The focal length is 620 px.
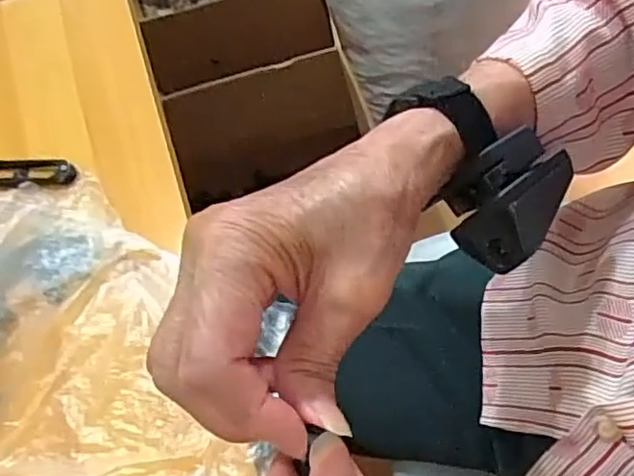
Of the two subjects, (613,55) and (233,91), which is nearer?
(613,55)

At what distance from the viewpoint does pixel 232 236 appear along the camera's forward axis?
0.20 metres

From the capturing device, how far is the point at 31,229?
1.536 feet

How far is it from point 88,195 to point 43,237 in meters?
0.04

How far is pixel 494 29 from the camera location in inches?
33.94

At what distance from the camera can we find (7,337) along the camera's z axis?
45.9cm

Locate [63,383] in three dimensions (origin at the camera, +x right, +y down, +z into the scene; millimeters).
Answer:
(-156, 96, 435)

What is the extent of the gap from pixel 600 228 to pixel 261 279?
24.8 cm

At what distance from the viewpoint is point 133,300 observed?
44.6cm

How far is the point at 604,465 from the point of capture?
25.5 cm

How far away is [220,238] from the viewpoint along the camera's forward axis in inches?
7.84

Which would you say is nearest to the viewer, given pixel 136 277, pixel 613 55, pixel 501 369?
pixel 613 55

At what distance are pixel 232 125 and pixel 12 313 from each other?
517mm

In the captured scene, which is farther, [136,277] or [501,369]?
[136,277]

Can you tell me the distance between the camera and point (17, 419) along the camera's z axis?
0.43m

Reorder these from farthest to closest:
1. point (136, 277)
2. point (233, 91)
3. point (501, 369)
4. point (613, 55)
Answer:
point (233, 91)
point (136, 277)
point (501, 369)
point (613, 55)

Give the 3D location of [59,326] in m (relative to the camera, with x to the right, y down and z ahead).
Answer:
(-0.163, 0.061, 0.451)

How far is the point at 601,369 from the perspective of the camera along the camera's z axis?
0.892 feet

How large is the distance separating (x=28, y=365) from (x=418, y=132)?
327mm

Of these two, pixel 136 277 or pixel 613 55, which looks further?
pixel 136 277

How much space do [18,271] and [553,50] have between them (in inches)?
14.62

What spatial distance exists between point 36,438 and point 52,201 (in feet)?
0.52

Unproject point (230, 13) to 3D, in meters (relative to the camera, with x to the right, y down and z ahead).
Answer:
(-0.106, -0.301, 0.933)
